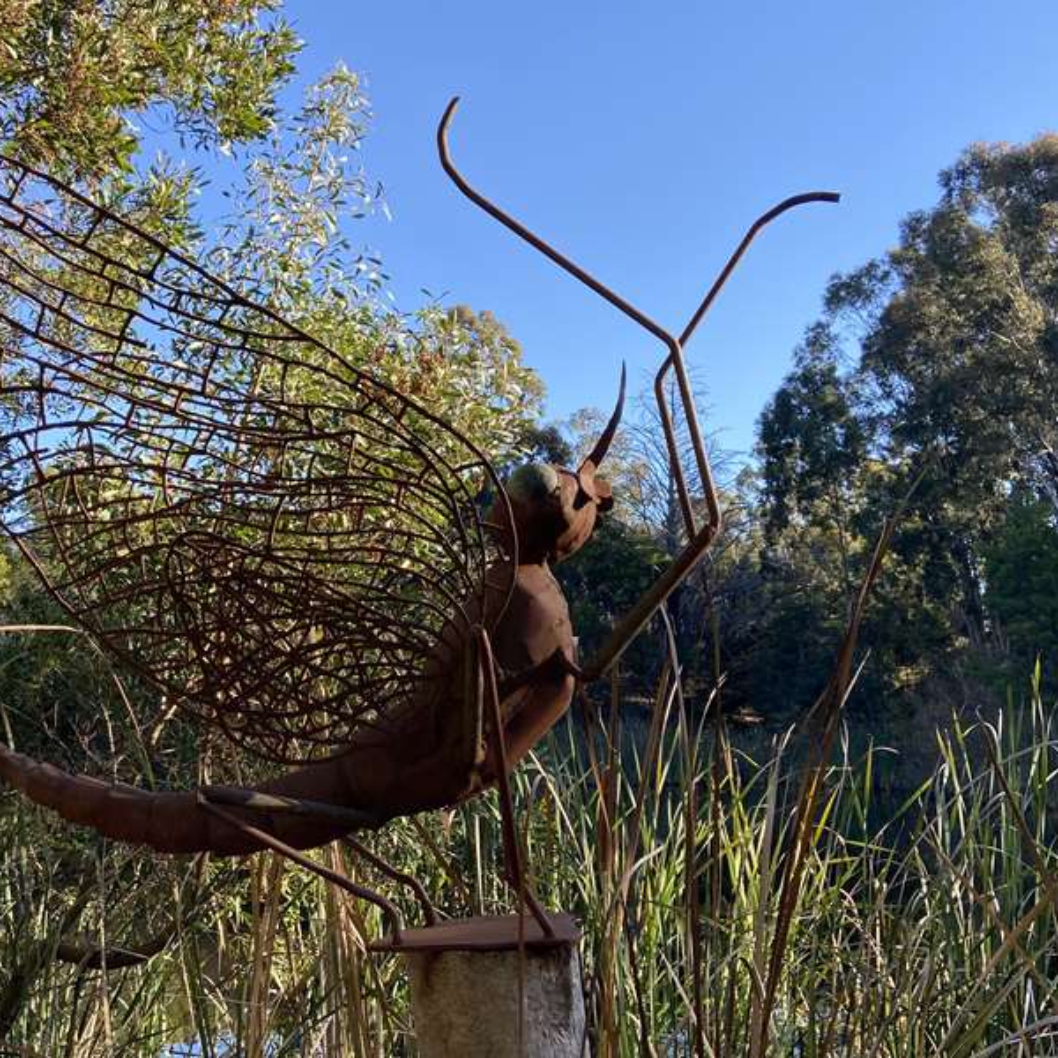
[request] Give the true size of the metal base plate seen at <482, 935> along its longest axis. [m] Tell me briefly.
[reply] About 0.28 m.
